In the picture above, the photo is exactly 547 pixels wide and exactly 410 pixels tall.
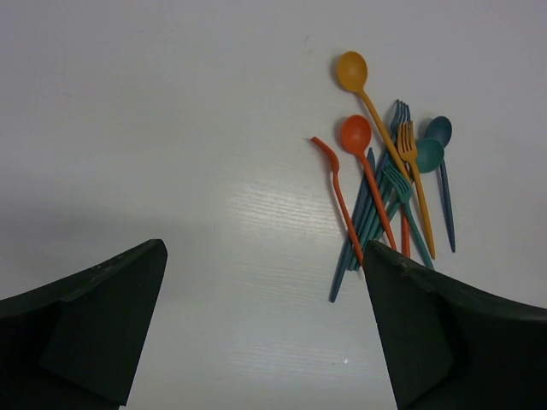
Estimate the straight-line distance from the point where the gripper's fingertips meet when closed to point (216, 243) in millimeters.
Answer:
210

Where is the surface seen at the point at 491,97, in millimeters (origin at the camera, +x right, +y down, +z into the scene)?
(295, -153, 451)

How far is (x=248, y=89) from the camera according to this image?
0.36 meters

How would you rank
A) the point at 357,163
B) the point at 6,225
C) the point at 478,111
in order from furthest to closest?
1. the point at 478,111
2. the point at 357,163
3. the point at 6,225

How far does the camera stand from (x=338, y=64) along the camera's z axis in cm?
37.9

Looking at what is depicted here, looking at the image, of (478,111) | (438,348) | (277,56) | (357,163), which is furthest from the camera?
(478,111)

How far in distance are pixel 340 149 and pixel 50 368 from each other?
1.168 ft

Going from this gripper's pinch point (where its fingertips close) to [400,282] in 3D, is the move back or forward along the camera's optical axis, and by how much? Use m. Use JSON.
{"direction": "back", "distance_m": 0.043}

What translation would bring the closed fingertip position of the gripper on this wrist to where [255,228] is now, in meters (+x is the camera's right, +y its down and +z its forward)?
(-0.016, 0.004, 0.213)

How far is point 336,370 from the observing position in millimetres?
388

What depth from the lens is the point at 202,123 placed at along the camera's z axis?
0.35 m

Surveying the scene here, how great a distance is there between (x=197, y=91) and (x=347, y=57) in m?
0.18

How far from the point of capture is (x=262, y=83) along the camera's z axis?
365 millimetres

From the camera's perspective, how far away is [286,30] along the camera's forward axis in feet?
1.22

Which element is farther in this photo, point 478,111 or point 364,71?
point 478,111

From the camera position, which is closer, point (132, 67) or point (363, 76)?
point (132, 67)

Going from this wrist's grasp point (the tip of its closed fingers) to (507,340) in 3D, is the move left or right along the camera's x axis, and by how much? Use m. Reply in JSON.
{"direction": "right", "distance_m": 0.047}

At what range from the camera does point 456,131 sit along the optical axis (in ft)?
1.43

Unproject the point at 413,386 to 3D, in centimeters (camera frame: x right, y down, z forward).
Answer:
(4.1, 5.2, 9.8)

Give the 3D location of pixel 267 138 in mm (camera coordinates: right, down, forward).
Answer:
(-10, -78, 366)

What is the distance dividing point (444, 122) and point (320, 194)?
0.19m

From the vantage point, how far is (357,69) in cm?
38.5

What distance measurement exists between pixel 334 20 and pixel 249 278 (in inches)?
12.32

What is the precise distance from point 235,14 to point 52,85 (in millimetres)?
197

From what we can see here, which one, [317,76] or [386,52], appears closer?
[317,76]

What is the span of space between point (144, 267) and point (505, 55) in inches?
21.59

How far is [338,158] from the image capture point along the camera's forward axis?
389mm
